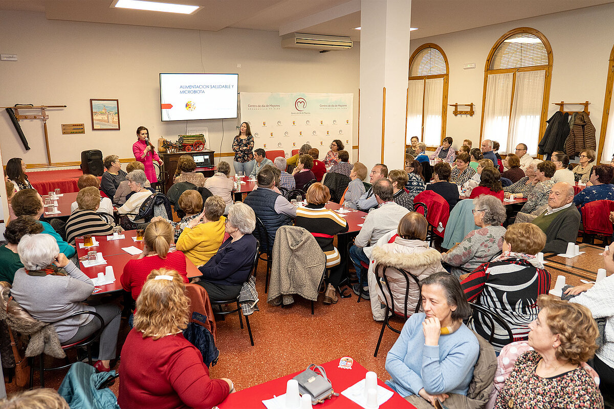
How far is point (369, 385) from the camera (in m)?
1.796
